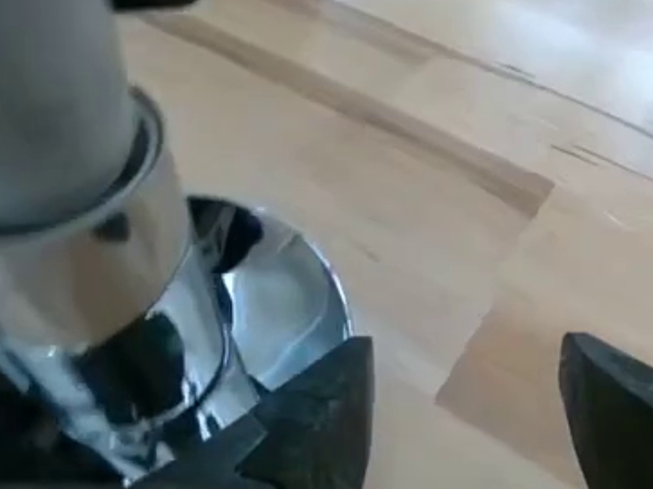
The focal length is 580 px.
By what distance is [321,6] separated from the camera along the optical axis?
255mm

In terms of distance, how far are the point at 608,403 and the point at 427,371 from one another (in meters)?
0.069

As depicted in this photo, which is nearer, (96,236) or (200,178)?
(96,236)

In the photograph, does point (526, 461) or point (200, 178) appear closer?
point (526, 461)

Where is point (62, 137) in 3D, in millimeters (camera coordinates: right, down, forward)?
(-33, -13, 81)

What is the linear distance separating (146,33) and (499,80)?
139 millimetres

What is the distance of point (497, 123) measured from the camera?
20.6cm

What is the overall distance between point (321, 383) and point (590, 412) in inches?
1.81

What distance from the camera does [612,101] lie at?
21.1 centimetres

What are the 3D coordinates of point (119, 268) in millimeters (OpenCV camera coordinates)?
(-32, 4, 98)

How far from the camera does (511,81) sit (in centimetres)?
22.0

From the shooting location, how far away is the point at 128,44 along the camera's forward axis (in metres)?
0.242

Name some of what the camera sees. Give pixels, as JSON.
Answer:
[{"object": "silvery socket", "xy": [135, 365]}]

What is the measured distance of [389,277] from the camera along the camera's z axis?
170mm

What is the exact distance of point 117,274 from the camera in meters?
0.099

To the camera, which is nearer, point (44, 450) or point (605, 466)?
point (605, 466)

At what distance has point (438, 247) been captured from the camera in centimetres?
17.5

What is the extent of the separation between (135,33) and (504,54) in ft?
0.476
